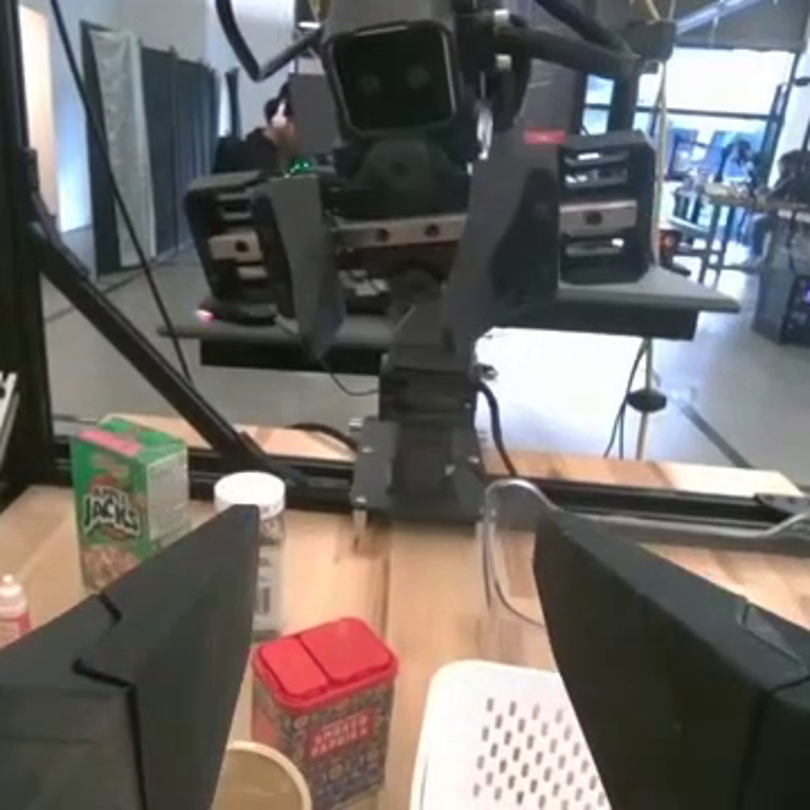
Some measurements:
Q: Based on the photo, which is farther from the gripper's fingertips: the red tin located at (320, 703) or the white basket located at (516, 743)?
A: The white basket
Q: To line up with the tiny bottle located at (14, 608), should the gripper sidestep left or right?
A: Left
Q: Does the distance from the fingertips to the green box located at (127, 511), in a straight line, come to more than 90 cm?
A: No
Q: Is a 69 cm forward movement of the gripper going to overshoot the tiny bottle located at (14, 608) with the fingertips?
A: Yes
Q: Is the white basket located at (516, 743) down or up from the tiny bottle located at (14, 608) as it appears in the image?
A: Down
